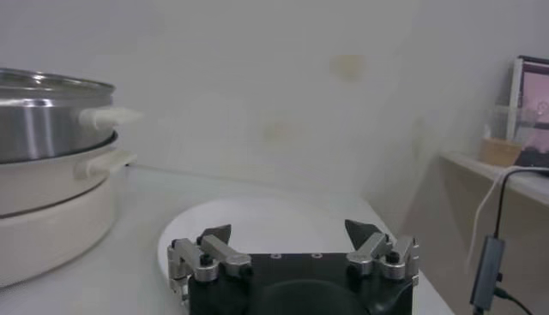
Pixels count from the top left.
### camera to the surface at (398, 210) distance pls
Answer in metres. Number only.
0.750

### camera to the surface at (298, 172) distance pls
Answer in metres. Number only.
0.728

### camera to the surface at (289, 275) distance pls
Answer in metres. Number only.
0.147

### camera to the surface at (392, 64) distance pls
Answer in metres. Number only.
0.655

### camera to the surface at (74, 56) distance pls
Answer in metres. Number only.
0.661

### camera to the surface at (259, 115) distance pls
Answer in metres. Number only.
0.688

